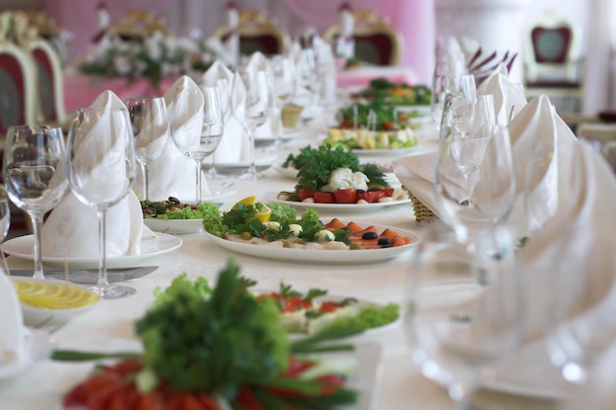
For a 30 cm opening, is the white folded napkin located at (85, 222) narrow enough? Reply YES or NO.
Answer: YES
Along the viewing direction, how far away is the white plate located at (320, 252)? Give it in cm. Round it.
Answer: approximately 201 cm
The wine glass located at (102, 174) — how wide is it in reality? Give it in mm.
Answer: approximately 81 mm
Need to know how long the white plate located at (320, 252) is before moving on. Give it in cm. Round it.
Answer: approximately 27 cm
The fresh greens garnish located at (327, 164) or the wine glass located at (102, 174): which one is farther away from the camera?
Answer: the fresh greens garnish
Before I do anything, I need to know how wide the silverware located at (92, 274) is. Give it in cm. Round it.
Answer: approximately 2 cm
